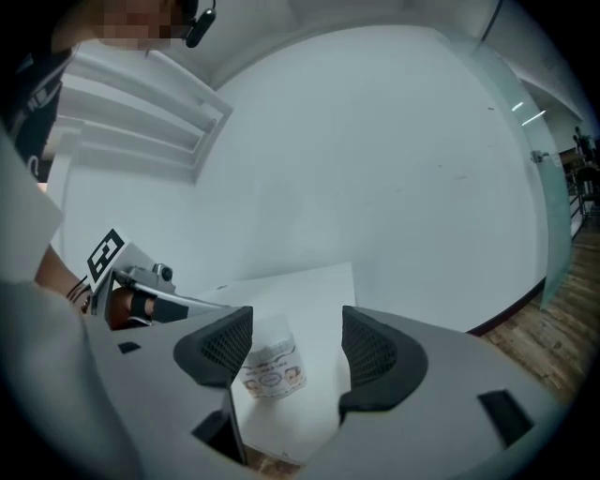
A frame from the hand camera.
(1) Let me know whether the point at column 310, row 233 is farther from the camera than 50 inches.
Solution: No
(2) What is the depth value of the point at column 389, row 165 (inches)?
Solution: 21.8 inches
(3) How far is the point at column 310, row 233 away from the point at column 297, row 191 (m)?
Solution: 0.226 meters
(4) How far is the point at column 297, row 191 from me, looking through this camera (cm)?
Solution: 70.4 centimeters
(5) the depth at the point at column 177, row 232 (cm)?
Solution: 77.7 centimeters
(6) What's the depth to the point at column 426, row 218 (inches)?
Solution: 20.4 inches
